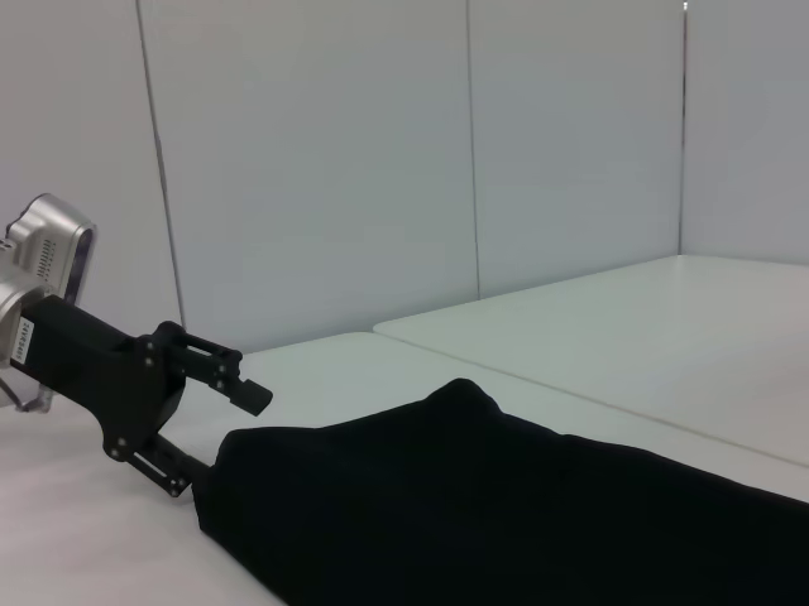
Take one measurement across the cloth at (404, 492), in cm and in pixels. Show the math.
Actual span ≈ 33.1 cm
Opposite edges: (194, 492), (772, 492)
Span in the image = 772 − 194 = 578 px
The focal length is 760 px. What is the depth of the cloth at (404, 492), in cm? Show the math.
Distance = focal length × actual span / span in the image = 760 × 33.1 / 578 = 43.5 cm
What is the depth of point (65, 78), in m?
0.697
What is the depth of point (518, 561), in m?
0.373
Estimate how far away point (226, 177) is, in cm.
79.5
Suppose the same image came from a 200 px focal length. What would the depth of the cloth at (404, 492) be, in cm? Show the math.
Distance = focal length × actual span / span in the image = 200 × 33.1 / 578 = 11.5 cm
